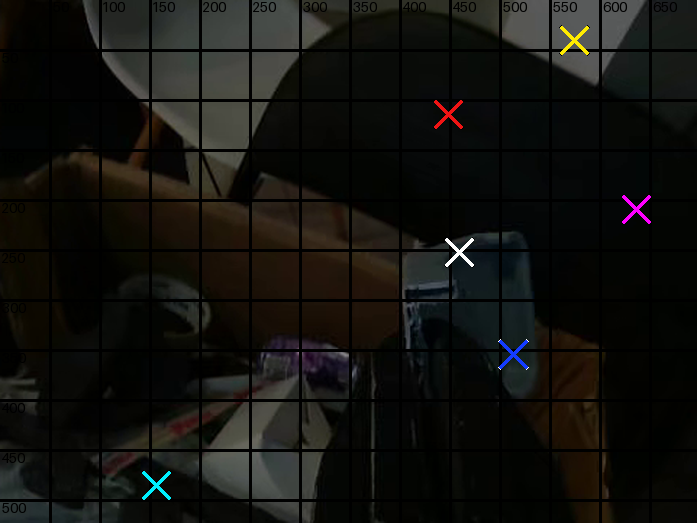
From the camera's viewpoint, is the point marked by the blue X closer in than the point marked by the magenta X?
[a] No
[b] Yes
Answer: b
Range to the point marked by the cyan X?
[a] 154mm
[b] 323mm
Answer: b
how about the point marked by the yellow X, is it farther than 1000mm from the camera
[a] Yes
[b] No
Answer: b
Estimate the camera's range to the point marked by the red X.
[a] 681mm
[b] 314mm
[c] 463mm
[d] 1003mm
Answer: c
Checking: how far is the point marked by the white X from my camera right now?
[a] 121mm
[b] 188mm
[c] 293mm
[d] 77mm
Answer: a
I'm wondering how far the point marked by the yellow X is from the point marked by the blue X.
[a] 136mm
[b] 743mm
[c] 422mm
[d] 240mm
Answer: c
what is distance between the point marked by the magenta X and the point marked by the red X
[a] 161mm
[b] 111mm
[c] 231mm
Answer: a
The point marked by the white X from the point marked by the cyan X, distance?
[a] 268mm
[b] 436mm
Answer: a
